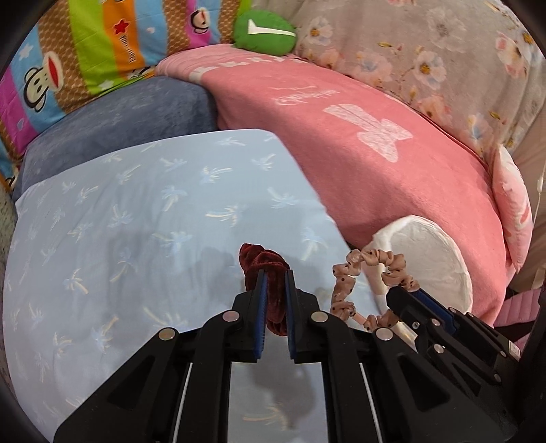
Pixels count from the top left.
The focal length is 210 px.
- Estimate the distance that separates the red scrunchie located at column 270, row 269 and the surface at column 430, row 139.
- 746 mm.
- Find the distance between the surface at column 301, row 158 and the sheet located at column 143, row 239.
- 377 mm.
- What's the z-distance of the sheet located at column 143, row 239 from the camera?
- 237 mm.
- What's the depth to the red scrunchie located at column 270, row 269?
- 124 mm.
